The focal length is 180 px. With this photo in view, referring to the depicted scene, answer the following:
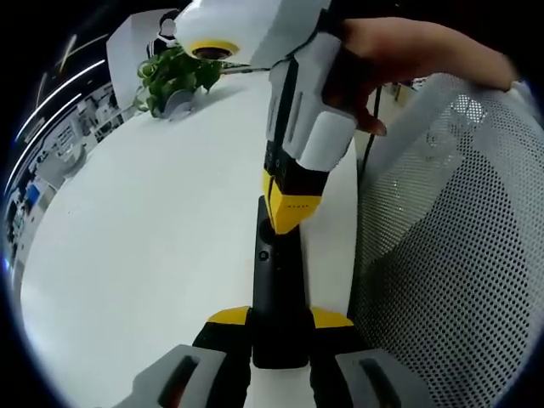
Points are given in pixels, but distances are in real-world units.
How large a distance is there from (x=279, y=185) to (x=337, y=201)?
10.3cm

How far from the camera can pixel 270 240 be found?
0.448 feet

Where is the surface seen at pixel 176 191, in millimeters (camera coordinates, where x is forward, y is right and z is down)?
(210, -141, -36)

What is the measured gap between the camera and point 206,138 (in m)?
0.297

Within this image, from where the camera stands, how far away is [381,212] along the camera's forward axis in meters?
0.174

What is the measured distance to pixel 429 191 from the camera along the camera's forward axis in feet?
0.401

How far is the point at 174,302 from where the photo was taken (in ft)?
0.411

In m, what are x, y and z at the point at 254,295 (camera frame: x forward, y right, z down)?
(0.115, -0.019, 0.053)

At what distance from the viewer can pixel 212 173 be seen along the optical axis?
22.8cm

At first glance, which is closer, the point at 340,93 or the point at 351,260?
the point at 340,93

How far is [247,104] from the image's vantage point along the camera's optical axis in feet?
1.375

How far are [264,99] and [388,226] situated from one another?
0.500 m

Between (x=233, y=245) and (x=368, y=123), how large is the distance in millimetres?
155

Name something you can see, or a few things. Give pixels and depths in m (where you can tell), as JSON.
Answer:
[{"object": "white counter", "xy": [144, 256], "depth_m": 0.151}, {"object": "green potted plant", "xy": [174, 76]}, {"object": "long black remote control", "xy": [274, 289], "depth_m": 0.113}]

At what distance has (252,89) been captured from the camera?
22.11 inches

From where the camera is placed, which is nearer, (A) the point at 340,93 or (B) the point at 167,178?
(A) the point at 340,93

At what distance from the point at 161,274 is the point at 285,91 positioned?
18.6 cm
